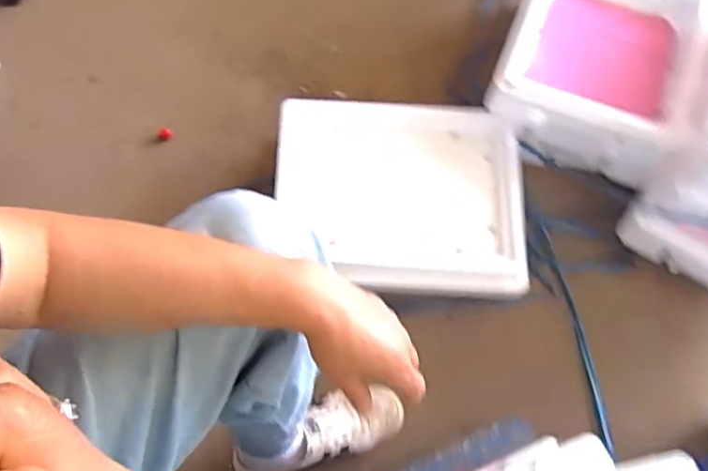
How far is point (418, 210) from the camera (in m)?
0.88
